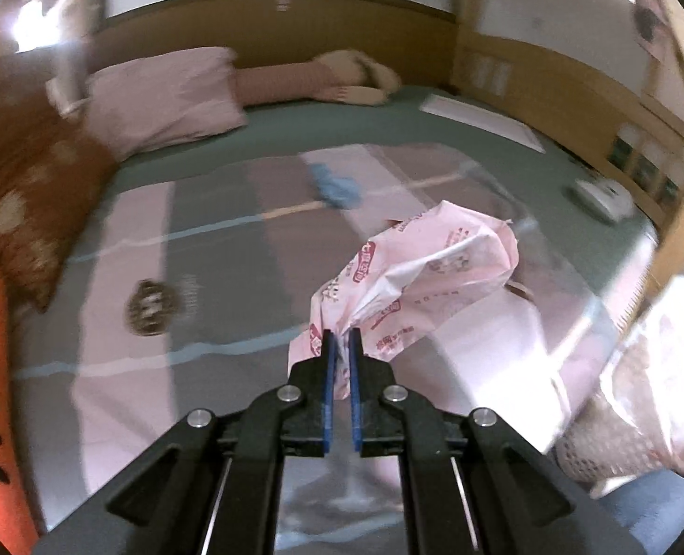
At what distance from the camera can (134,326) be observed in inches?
10.49

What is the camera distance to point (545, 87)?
0.88 m

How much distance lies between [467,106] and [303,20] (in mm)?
866

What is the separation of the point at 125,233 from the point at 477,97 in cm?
172.4

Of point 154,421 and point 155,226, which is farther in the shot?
point 155,226

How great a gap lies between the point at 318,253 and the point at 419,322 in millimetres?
250

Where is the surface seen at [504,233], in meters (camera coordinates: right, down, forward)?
(0.075, -0.020, 0.117)

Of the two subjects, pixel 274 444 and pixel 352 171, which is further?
pixel 352 171

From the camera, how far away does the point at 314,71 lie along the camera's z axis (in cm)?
84.4

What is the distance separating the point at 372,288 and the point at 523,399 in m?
0.25

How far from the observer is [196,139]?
2.022 ft

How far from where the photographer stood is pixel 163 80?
1.879ft

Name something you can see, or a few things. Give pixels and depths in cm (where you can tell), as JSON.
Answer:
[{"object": "brown floral quilt", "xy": [18, 185]}, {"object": "crumpled pink plastic wrapper", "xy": [422, 274], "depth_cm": 11.8}, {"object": "blue crumpled scrap", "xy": [337, 190], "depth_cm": 43.4}, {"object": "striped bedspread", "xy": [211, 255], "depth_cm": 35.1}, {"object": "pale bag", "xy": [642, 387]}]

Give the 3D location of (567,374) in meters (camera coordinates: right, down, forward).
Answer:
(0.280, 0.124, 0.263)

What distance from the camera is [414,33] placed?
110.3cm

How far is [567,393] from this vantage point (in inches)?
9.75

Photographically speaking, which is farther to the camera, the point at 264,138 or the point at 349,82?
the point at 349,82

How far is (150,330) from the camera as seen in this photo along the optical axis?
26.7 cm
